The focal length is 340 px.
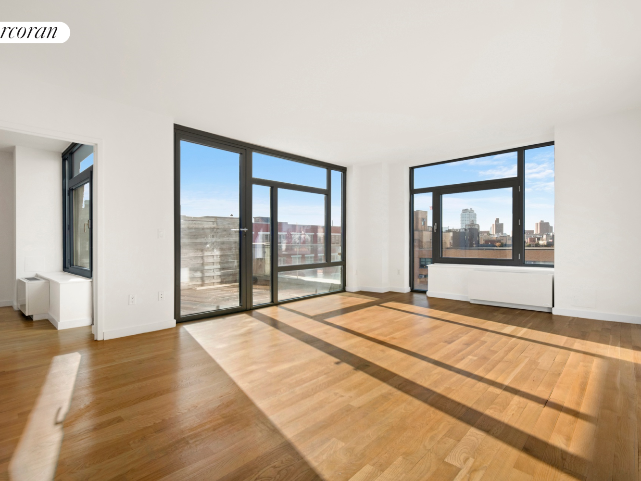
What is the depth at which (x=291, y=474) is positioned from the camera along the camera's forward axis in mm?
1536

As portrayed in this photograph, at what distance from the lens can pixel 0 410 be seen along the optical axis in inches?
81.4

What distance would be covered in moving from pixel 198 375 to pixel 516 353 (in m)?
2.83

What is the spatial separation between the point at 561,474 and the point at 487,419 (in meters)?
0.48

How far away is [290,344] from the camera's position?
11.2ft

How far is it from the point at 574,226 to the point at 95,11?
5.53 metres

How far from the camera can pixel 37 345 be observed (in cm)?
333

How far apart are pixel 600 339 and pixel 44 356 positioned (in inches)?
215

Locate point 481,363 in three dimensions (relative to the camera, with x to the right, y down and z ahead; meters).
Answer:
(1.36, 1.05, 2.94)

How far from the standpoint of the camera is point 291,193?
588cm

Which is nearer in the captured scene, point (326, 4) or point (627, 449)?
point (627, 449)

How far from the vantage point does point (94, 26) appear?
2.37 m

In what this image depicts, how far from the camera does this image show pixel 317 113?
408 cm

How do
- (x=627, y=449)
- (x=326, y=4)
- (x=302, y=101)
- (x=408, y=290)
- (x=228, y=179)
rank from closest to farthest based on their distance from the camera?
(x=627, y=449) < (x=326, y=4) < (x=302, y=101) < (x=228, y=179) < (x=408, y=290)

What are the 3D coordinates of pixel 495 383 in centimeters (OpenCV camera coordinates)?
(128, 105, 256)

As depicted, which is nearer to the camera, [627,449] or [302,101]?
[627,449]

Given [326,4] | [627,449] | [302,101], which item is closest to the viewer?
[627,449]

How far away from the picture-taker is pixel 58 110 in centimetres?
327

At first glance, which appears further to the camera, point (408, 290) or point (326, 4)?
point (408, 290)

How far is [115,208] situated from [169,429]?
2644 millimetres

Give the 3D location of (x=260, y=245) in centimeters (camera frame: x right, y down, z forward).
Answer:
(-96, 8, 533)

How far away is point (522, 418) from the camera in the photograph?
6.75ft

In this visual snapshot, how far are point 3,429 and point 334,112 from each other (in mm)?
3943
